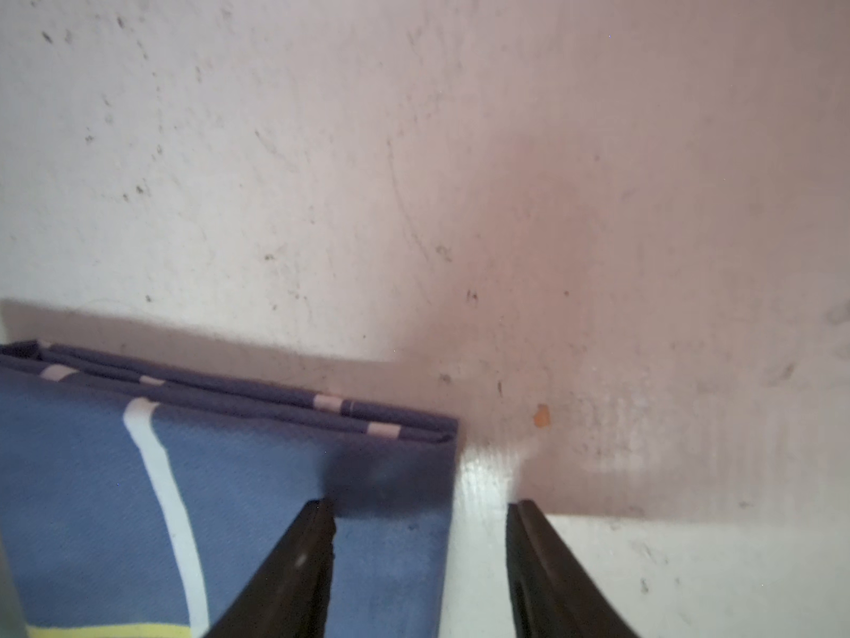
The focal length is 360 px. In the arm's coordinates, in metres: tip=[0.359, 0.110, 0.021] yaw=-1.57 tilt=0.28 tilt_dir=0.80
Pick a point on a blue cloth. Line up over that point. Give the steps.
Blue cloth: pixel (265, 453)
Where the gripper would land: (433, 517)
Error right in the image ≈ -0.045 m
Error up in the image ≈ 0.016 m
Image right, in the arm's axes = (cos(yaw), sin(yaw)) = (cos(-1.57), sin(-1.57)) = (0.001, -1.000)
Image up, in the arm's axes = (-sin(yaw), cos(yaw)) = (1.000, 0.001)
Move = error right × image right + error up × image up = -0.045 × (0.001, -1.000) + 0.016 × (1.000, 0.001) = (0.016, 0.045) m
Goal = tip + move = (0.359, 0.110) + (0.016, 0.045) = (0.375, 0.155) m
Distance to move = √(0.016² + 0.045²) = 0.048 m
Already lined up (within 0.02 m)? 0.048 ≥ 0.02, so no
